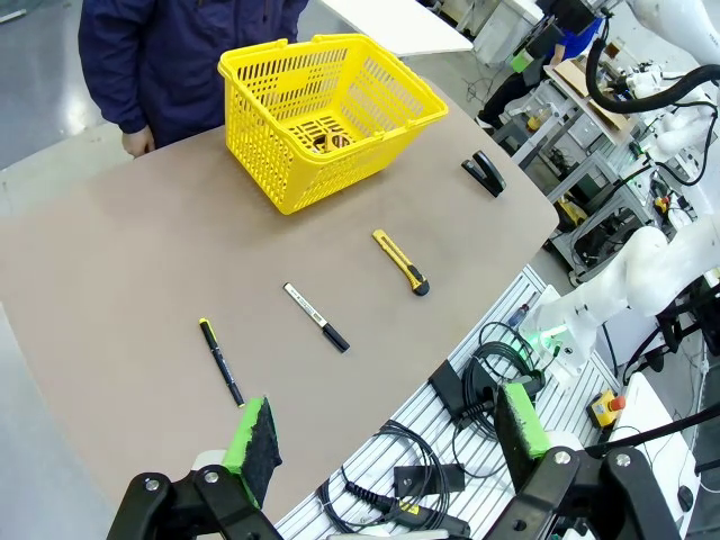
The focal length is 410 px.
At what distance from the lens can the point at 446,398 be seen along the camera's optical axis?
0.798 metres

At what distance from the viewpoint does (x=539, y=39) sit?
0.488 m

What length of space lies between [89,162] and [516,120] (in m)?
2.609

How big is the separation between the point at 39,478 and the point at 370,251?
122.6 centimetres

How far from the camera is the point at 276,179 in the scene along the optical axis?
619mm

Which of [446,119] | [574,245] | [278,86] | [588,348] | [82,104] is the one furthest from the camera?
[574,245]

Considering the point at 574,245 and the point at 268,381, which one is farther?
the point at 574,245

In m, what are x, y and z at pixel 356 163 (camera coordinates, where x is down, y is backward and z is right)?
(-0.183, -0.662, -0.004)

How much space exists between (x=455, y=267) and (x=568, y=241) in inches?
76.58

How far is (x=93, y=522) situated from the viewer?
86.3 centimetres

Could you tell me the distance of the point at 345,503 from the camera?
0.623m

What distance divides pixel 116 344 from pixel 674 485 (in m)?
1.466

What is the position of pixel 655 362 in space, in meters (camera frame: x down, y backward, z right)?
(0.598, -2.180, 1.989)

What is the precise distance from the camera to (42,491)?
33.46 inches

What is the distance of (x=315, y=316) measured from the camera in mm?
612

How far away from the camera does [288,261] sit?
0.648 meters

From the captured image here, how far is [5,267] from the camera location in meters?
0.442

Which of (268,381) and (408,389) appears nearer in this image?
(268,381)

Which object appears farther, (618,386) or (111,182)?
(618,386)

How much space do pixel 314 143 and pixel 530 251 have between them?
55.3cm

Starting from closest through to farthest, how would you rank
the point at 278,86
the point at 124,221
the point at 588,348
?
the point at 124,221 → the point at 278,86 → the point at 588,348

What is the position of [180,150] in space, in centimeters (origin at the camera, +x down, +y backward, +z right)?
(-22.2, -66.3, -32.0)

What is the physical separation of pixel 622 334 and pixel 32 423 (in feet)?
8.368
